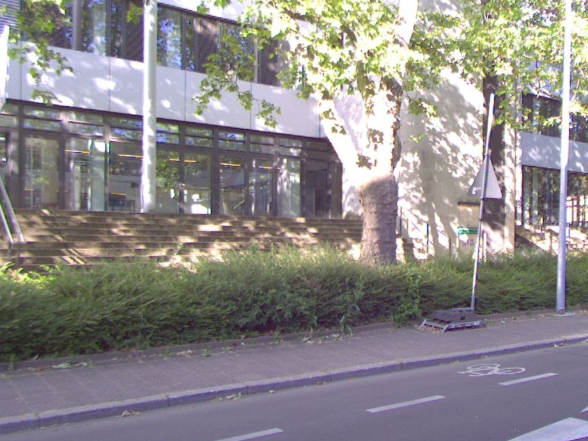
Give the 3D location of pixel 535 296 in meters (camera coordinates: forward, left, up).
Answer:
(12.79, -5.08, -1.53)

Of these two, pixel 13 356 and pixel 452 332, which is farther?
pixel 452 332

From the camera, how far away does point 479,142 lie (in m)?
23.3

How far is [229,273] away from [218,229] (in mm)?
8125

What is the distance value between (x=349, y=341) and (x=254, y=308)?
1.47 m

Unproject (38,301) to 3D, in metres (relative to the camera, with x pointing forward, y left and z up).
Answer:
(8.99, 3.38, -1.04)

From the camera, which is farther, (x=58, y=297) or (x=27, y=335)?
(x=58, y=297)

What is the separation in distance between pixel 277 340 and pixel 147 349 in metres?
1.83

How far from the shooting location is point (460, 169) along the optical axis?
2273 cm

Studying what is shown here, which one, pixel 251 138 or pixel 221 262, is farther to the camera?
pixel 251 138

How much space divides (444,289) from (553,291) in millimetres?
3464

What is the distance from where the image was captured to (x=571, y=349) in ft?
29.6

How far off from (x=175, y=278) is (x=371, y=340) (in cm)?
316

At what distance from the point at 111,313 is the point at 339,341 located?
10.2 feet

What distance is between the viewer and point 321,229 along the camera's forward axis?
64.2ft

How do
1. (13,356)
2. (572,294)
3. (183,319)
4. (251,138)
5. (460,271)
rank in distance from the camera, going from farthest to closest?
(251,138)
(572,294)
(460,271)
(183,319)
(13,356)

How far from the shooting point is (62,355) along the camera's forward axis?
7.98 meters

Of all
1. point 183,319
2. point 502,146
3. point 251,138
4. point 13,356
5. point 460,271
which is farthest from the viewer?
point 251,138

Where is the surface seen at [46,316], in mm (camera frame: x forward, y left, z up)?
(7995, 2904, -1103)

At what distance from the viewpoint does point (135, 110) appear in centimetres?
2165

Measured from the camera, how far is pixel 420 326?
1059cm

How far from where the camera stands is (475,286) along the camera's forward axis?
36.6 ft

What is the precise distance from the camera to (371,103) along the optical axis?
11723mm
